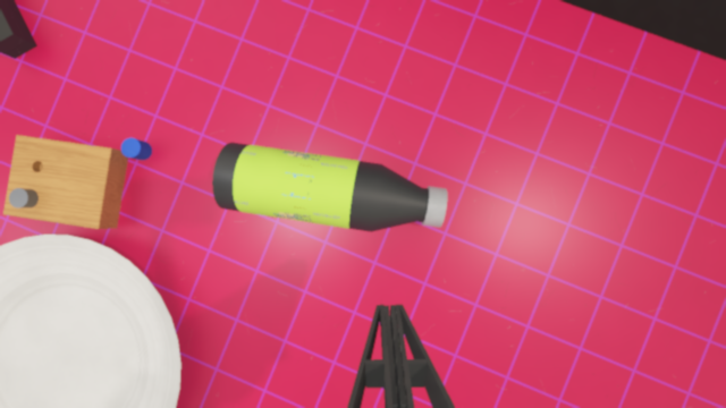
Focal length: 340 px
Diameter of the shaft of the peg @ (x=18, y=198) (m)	0.016
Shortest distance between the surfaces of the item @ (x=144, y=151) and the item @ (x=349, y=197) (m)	0.083
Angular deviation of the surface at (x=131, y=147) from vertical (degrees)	90
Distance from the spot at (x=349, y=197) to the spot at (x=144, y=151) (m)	0.187
